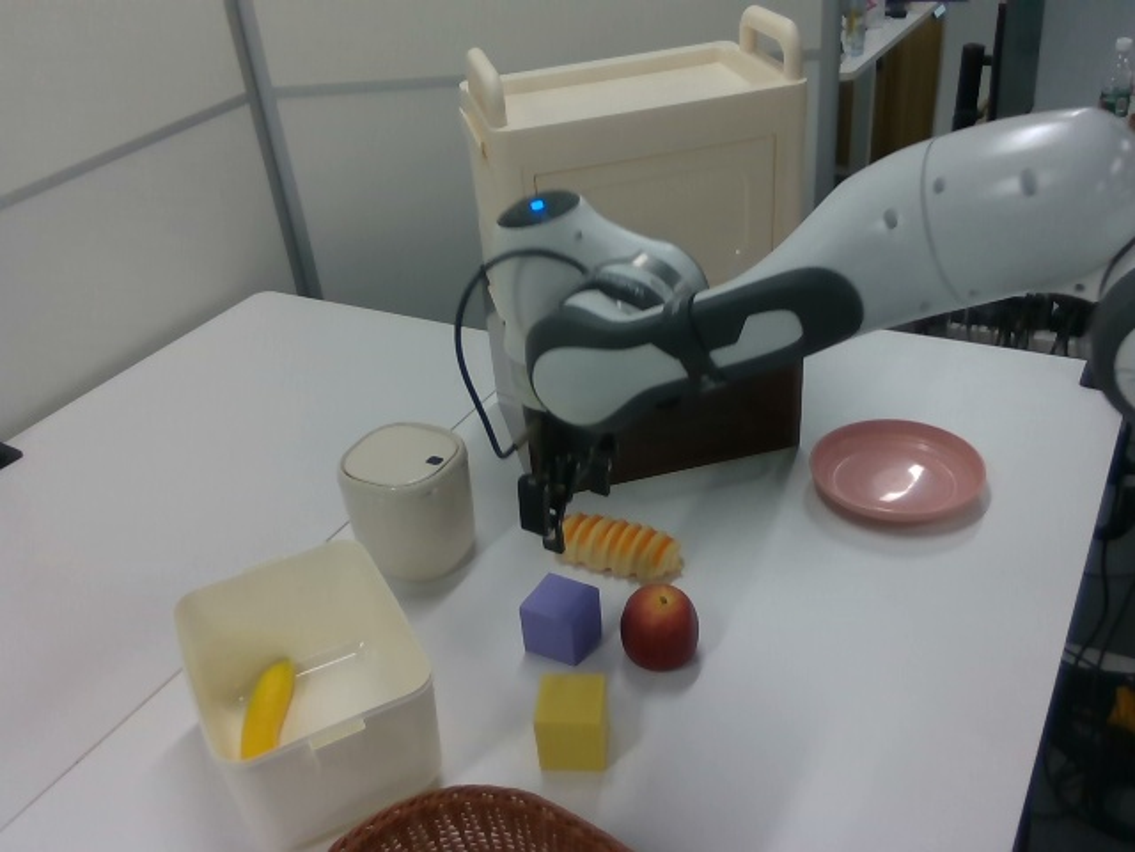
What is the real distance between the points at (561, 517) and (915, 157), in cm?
47.3
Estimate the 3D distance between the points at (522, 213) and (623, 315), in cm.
13.8
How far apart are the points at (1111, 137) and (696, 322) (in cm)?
26.1
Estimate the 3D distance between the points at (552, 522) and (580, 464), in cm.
6.0
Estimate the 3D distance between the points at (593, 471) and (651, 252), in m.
0.31
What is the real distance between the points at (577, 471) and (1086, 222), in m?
0.50
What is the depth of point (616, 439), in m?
1.06
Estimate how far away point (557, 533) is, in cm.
101.1
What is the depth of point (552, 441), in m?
0.96
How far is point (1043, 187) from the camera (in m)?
0.61
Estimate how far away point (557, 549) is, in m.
1.02
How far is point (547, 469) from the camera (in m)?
0.98
